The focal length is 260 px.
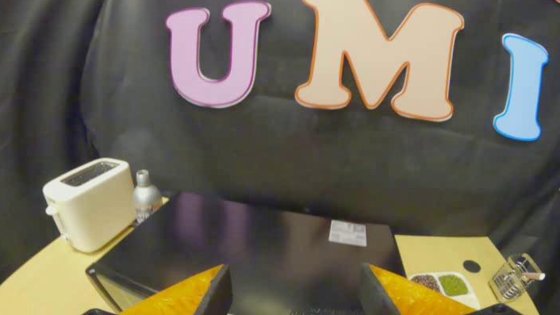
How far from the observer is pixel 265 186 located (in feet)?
2.255

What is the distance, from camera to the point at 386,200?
2.033ft

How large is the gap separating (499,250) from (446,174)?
0.398 m

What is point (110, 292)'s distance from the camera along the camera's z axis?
195mm

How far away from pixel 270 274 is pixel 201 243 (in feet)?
0.285

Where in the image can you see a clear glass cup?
(515, 277)

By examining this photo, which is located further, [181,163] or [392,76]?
[181,163]

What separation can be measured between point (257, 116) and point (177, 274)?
479mm

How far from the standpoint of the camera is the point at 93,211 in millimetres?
419

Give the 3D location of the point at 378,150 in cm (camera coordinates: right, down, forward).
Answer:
(23.1, -2.1, 57.9)

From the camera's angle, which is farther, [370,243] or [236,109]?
[236,109]

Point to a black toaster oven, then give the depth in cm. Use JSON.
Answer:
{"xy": [262, 252], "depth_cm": 25.8}

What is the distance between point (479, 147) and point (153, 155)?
904mm

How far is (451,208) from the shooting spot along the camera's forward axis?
57.9 cm

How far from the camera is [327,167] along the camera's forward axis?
62.8 cm

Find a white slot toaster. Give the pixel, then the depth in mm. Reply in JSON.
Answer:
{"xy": [91, 204], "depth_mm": 416}

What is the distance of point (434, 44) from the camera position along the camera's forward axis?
0.448m

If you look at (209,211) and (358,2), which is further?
(358,2)

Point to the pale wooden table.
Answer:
(40, 291)

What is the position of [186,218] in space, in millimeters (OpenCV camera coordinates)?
(-118, 86, 304)

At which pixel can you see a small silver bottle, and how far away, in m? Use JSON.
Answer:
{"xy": [145, 195], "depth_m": 0.431}

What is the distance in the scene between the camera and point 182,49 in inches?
23.56
